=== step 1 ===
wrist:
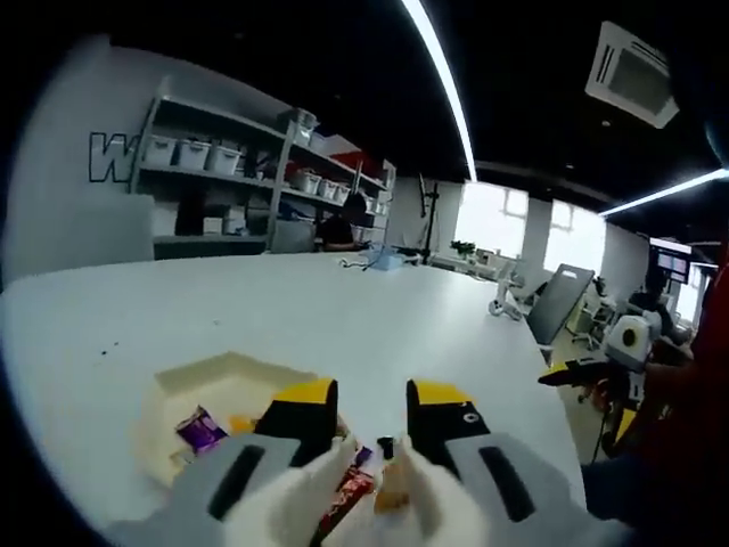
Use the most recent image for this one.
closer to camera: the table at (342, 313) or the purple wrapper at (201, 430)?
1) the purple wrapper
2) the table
1

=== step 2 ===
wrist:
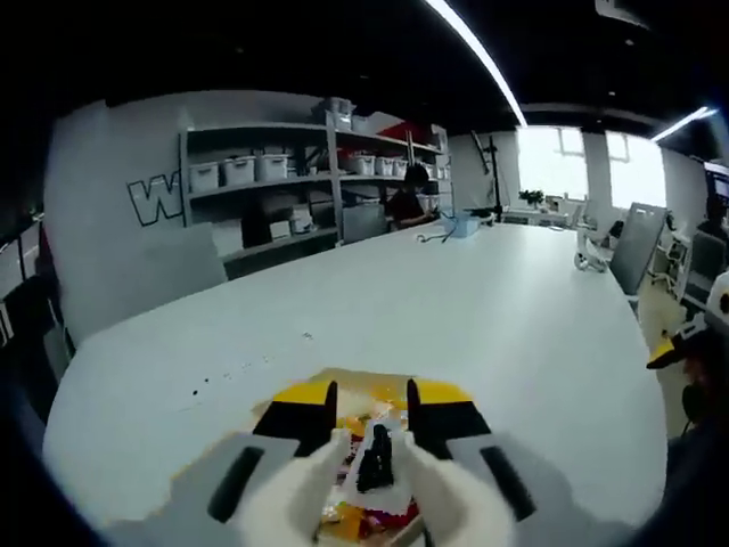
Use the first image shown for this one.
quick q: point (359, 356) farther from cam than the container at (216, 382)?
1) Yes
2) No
1

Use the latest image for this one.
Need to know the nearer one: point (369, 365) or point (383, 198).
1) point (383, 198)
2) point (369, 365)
2

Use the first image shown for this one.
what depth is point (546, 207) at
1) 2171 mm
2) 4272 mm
2

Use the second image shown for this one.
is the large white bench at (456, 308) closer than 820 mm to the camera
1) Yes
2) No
1

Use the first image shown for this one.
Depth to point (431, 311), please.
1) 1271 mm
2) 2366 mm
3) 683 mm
3

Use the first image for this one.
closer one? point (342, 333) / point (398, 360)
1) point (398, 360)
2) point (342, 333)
1

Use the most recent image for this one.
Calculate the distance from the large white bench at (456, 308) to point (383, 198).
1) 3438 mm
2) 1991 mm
1

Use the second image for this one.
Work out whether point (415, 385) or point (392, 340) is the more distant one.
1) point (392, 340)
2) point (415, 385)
1

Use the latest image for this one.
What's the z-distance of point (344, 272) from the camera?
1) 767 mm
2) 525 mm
1

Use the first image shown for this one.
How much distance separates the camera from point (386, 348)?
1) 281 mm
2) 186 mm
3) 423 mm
3

